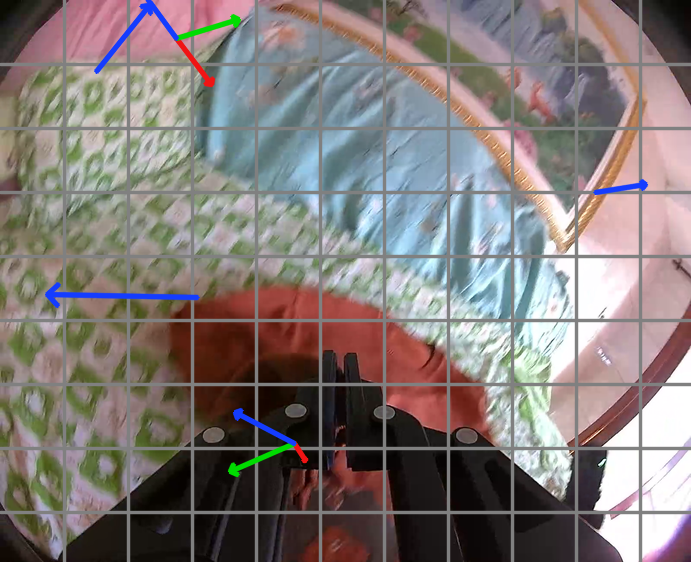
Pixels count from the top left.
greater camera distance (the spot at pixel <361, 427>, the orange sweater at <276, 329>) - The orange sweater at <276, 329>.
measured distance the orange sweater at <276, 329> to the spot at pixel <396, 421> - 27 cm.
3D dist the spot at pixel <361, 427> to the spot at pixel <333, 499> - 22 cm.
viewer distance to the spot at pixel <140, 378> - 19 cm.
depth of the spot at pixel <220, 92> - 35 cm.
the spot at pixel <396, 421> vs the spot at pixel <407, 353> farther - The spot at pixel <407, 353>.
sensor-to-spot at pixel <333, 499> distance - 21 cm.
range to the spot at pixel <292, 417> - 7 cm.
